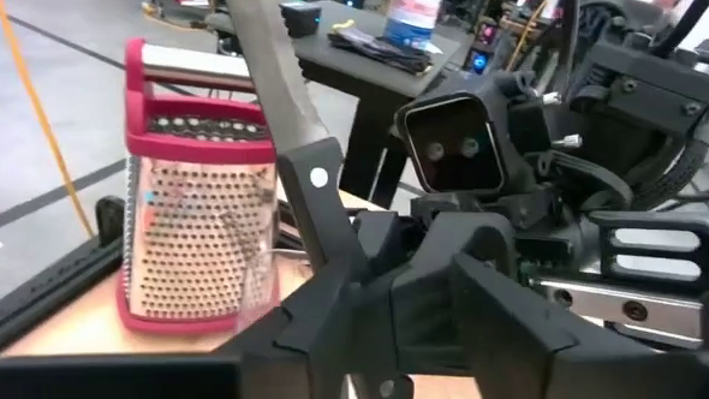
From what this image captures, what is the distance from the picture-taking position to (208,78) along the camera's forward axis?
0.919 ft

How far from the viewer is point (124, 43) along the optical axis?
129.03 inches

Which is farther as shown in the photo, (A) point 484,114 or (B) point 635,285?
(A) point 484,114

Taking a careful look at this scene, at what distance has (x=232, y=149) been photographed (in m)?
0.283

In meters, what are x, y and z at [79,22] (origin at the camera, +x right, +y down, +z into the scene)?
(-2.423, -1.566, 3.444)

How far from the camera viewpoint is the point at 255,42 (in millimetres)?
114

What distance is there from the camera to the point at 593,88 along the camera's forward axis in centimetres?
17.6

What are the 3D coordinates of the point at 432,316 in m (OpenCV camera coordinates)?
(0.025, 0.037, 0.123)

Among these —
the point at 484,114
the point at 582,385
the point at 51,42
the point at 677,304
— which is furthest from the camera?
the point at 51,42

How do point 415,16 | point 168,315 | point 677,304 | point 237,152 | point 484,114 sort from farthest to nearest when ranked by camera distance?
point 415,16 > point 168,315 > point 237,152 > point 484,114 > point 677,304

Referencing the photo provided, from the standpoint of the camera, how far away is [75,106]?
2.339 metres

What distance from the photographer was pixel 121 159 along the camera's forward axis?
203.5cm

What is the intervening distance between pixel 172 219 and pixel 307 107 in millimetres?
238

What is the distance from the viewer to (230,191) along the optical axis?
0.312 meters

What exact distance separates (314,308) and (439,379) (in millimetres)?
376

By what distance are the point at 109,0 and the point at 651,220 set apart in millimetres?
5302

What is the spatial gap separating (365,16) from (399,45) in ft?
0.595

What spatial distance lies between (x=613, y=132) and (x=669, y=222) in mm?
76

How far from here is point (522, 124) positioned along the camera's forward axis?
157 millimetres

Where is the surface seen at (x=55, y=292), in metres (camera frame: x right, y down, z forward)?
(-0.276, 0.086, 0.362)

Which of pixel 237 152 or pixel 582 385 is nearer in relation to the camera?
pixel 582 385
